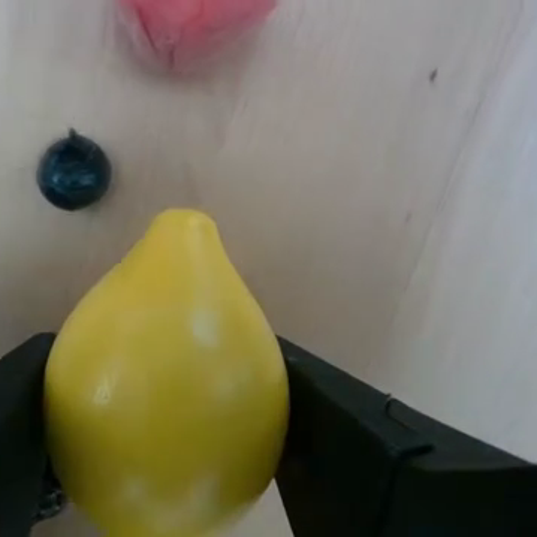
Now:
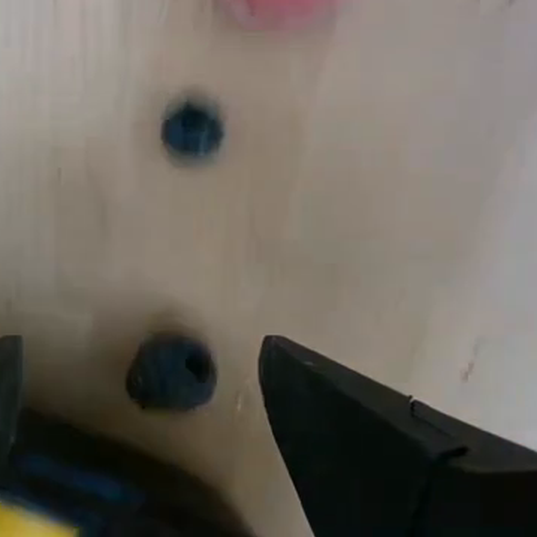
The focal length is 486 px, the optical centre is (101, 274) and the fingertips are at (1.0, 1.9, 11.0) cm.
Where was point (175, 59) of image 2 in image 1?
[69, 95]
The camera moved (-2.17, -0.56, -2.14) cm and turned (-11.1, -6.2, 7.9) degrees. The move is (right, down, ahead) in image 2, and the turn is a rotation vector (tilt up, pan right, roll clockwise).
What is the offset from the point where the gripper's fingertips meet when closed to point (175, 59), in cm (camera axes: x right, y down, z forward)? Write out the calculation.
Match in image 1: (69, 95)
Lens distortion: small
Without the rotation = (69, 95) rotated by (11.1, 6.2, -7.9) degrees = (88, -17)
Shift in x = 88 - 175 = -87 px
Pixels from centre = 88 - 101 = -13 px
Depth = (focal length * move right - pixels from centre * move ahead) / shift = (486 * (-2.17) - (-13) * (-2.14)) / (-87) = (-1054.62 - 27.82) / (-87) = -1082.44 / (-87) = 12.4 cm
Right of the camera = (x - centre x) * depth / focal length = (175 - 101) * 12.4 / 486 = 1.9 cm
Down from the camera = (y - centre y) * depth / focal length = (59 - 274) * 12.4 / 486 = -5.5 cm
Offset = (right, down, depth) - fingertips = (1.9, -5.5, 12.4) - (1.0, 1.9, 11.0) = (0.9, -7.4, 1.4) cm
Between the fingers? no
